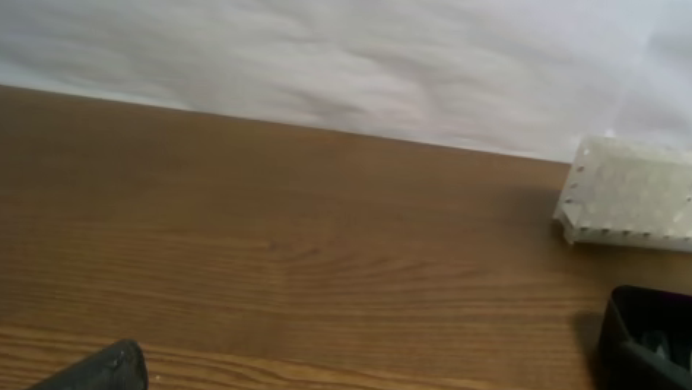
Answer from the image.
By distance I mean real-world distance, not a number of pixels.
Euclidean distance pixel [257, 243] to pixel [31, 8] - 452 millimetres.
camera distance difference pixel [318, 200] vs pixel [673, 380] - 410 millimetres.
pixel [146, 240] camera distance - 405 millimetres.
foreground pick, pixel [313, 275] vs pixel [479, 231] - Pixel [313, 275].
